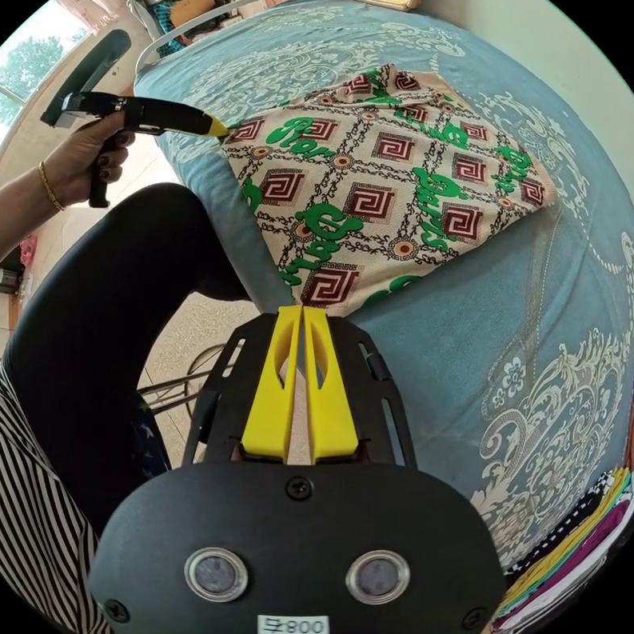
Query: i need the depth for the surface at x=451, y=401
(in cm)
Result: 24.3 centimetres
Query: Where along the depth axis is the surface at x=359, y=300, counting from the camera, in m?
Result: 0.262 metres
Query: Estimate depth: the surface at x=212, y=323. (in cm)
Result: 105.0 centimetres
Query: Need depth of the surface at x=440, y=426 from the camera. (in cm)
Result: 24.7 centimetres
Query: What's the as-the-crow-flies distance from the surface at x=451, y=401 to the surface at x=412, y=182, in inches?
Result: 11.4 inches
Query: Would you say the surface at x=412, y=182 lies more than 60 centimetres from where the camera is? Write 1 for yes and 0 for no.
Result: 0
